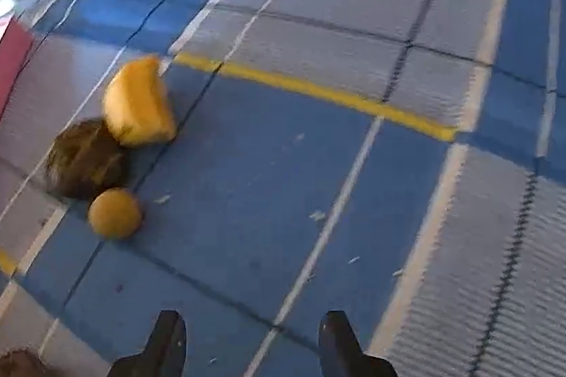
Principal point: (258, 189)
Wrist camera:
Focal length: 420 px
<question>Report x, y, z in millimeters for the yellow fruit wedge, relative to the camera, with axes x right, y down, z forward.</question>
<answer>(-57, -53, 196)</answer>
